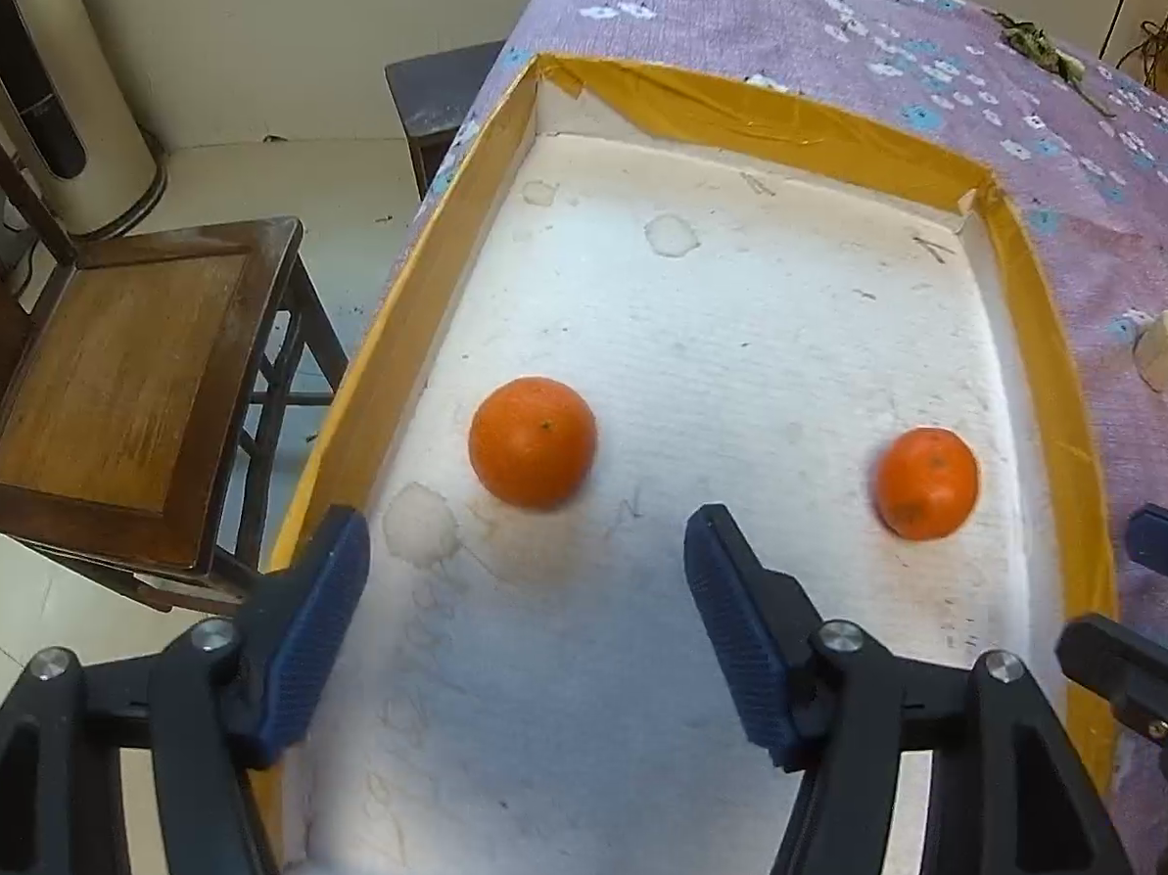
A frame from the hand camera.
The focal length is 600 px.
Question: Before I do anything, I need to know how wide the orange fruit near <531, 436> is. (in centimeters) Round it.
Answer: 3 cm, roughly.

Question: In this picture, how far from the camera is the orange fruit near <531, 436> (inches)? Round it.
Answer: Roughly 6 in from the viewpoint.

